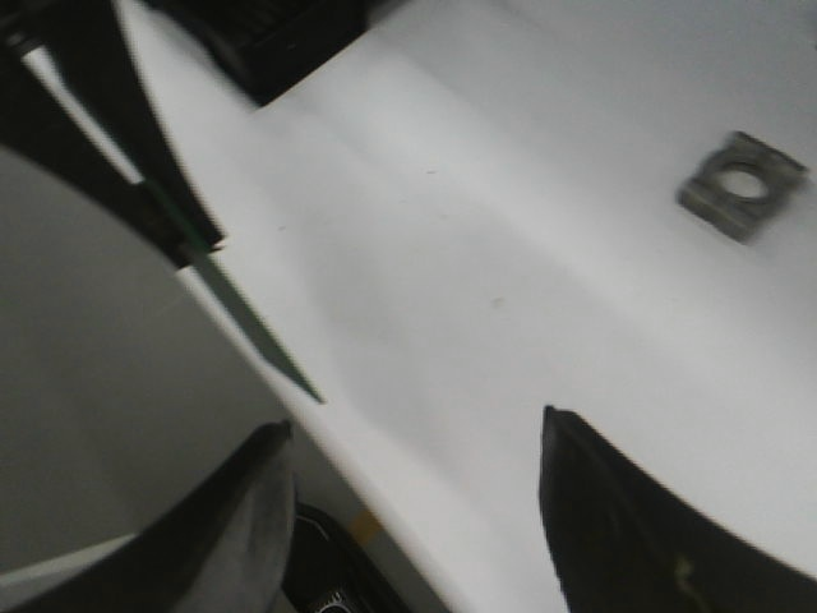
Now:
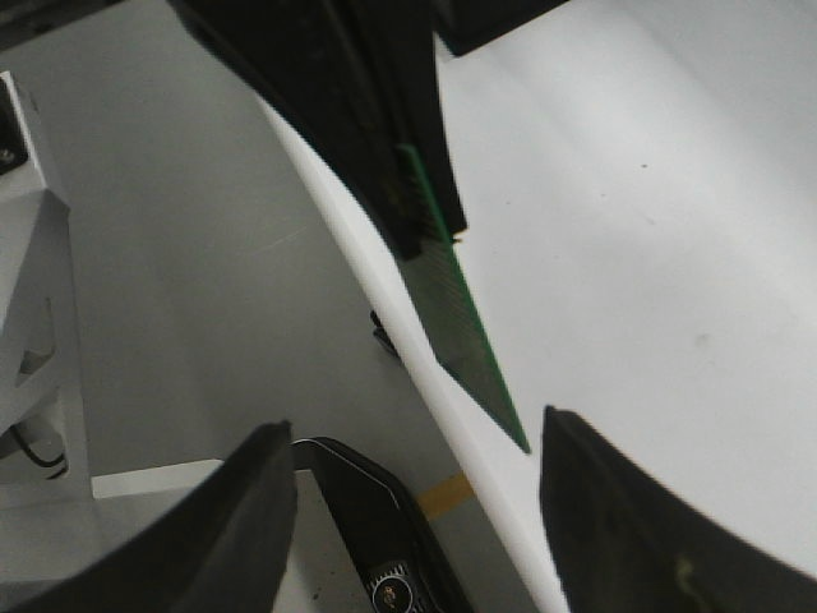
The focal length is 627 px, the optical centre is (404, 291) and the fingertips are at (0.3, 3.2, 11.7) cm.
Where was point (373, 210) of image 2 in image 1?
[140, 234]
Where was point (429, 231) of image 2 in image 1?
[190, 244]
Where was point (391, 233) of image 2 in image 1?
[162, 250]
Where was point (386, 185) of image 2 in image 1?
[142, 213]
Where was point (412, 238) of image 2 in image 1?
[181, 251]
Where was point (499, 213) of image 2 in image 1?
[317, 231]
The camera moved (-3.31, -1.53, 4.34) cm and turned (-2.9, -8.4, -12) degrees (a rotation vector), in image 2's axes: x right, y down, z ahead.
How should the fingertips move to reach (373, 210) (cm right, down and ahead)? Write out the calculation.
Match in image 1: (140, 234)
Lens distortion: small
Corrected for the turn = (140, 234) rotated by (2.9, 8.4, 12) degrees = (260, 163)
Parallax in x = 260 − 373 = -113 px
Pixels from centre = 260 − 404 = -144 px
Depth = (focal length × move right − pixels from centre × move ahead) / parallax = (627 × (-3.31) − (-144) × 4.34) / (-113) = (-2075.37 − (-624.96)) / (-113) = -1450.41 / (-113) = 12.8 cm
Right of the camera = (x − centre x) × depth / focal length = (373 − 404) × 12.8 / 627 = -0.6 cm
Down from the camera = (y − centre y) × depth / focal length = (210 − 291) × 12.8 / 627 = -1.7 cm
From the fingertips = (right, down, depth) − fingertips = (-0.6, -1.7, 12.8) − (0.3, 3.2, 11.7) = (-0.9, -4.9, 1.1) cm
Between the fingers? no
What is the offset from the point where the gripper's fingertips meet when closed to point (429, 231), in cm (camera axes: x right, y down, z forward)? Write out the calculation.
Match in image 1: (190, 244)
Lens distortion: small
Corrected for the turn = (190, 244) rotated by (2.9, 8.4, 12) degrees = (304, 182)
Parallax in x = 304 − 429 = -125 px
Pixels from centre = 304 − 404 = -100 px
Depth = (focal length × move right − pixels from centre × move ahead) / parallax = (627 × (-3.31) − (-100) × 4.34) / (-125) = (-2075.37 − (-434)) / (-125) = -1641.37 / (-125) = 13.1 cm
Right of the camera = (x − centre x) × depth / focal length = (429 − 404) × 13.1 / 627 = 0.5 cm
Down from the camera = (y − centre y) × depth / focal length = (231 − 291) × 13.1 / 627 = -1.3 cm
From the fingertips = (right, down, depth) − fingertips = (0.5, -1.3, 13.1) − (0.3, 3.2, 11.7) = (0.2, -4.5, 1.4) cm
Between the fingers? no
